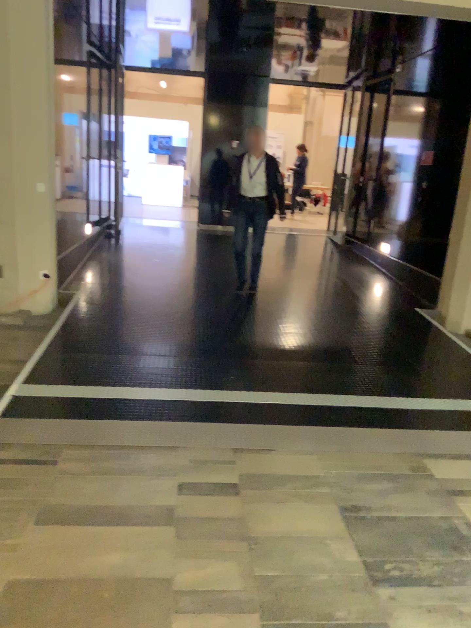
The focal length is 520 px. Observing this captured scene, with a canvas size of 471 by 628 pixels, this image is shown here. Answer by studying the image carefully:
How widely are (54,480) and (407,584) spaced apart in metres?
1.63

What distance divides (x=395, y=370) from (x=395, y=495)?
1.59 metres

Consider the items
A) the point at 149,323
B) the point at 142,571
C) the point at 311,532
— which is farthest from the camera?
the point at 149,323

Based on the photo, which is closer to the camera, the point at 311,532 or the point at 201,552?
the point at 201,552

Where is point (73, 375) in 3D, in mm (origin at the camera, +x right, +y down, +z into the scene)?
(-1116, 433, 3533)

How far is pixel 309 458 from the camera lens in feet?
9.32

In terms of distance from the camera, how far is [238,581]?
195cm

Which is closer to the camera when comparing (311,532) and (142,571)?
(142,571)

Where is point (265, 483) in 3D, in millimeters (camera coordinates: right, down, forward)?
(143, 859, 2588)

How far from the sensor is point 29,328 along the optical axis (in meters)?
4.56

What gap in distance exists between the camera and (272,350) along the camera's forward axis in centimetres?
425

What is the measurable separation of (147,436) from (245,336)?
1.78m

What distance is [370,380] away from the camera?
3.81 metres

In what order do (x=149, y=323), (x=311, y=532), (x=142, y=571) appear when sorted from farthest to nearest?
(x=149, y=323)
(x=311, y=532)
(x=142, y=571)

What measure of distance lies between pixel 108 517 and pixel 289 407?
57.4 inches

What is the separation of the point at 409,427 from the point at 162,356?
73.2 inches

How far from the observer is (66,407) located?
3.16 m

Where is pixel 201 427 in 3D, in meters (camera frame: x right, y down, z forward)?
(-0.21, 0.69, 3.09)

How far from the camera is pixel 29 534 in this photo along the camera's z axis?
2113 mm

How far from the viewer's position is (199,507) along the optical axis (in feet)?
7.73

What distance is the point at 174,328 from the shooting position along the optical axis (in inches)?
179

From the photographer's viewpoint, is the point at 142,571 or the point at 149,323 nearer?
the point at 142,571

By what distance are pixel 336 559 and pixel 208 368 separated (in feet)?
6.32
